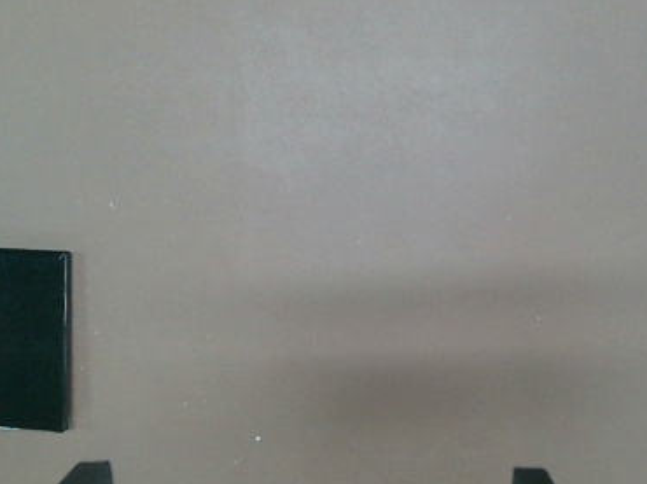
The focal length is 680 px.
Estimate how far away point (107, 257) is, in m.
0.574
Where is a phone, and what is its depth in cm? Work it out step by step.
Position in the image: (30, 341)
Edge pixels: (28, 250), (28, 428)
Size in the image = 428 - 250 = 178 px
Real size ≈ 15.6 cm
Distance from the camera = focal length * real size / size in the image = 680 * 15.6 / 178 = 59.6 cm
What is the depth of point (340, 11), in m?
0.544
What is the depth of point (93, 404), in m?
0.587
